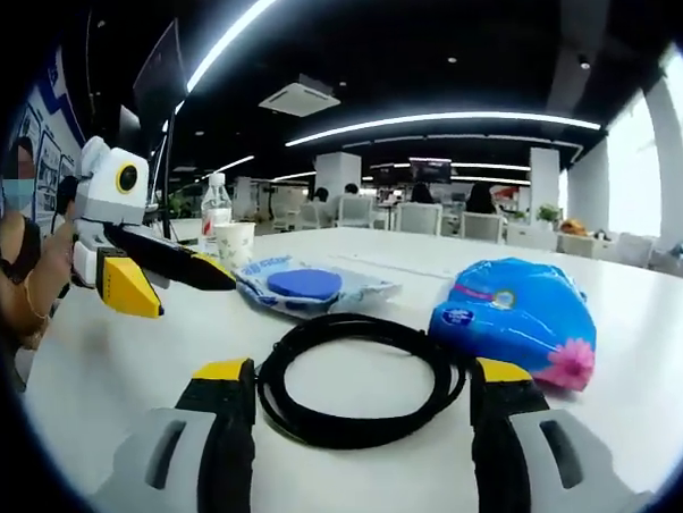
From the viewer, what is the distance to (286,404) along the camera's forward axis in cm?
11.7

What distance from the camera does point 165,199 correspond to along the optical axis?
77.4 cm

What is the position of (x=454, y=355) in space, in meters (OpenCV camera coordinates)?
(0.084, 0.075, 0.157)

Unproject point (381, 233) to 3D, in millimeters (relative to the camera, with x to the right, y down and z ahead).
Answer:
(167, -97, 989)

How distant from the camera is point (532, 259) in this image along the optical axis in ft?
1.718

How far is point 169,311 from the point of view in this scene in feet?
0.756

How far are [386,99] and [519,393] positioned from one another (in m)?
4.419

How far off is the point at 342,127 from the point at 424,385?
514.8 centimetres

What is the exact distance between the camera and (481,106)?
305.8cm

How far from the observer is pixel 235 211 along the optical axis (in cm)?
525.1

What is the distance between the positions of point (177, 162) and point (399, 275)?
639.0 cm

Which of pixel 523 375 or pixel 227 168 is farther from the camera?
pixel 227 168

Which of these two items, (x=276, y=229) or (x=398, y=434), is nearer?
(x=398, y=434)

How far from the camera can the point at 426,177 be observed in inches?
129.25

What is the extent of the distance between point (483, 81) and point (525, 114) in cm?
115.1

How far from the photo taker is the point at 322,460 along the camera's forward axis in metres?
0.086

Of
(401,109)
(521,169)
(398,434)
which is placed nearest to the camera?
(398,434)

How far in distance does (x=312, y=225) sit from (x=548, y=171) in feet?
17.615

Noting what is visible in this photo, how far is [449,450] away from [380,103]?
459.0 cm

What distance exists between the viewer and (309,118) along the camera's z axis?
4314mm

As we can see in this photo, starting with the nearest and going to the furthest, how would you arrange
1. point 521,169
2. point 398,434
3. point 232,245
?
point 398,434 < point 232,245 < point 521,169

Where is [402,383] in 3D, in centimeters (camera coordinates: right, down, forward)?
(4.0, 8.6, 14.4)

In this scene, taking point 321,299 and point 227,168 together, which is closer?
point 321,299
